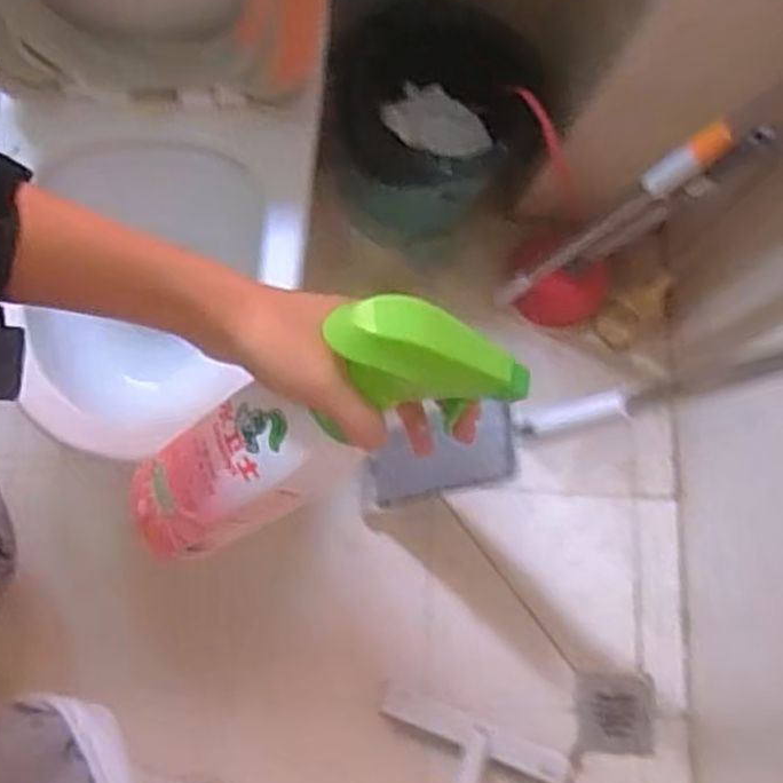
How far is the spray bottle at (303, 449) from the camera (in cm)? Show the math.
Opposite edges: (137, 527), (503, 349)
Physical size ≈ 20.7 cm
Size in pixels = √((503 − 137)² + (527 − 349)²) = 407 px
Focal length ≈ 900 px
Distance from the camera = focal length × physical size / size in pixels = 900 × 20.7 / 407 = 45.8 cm
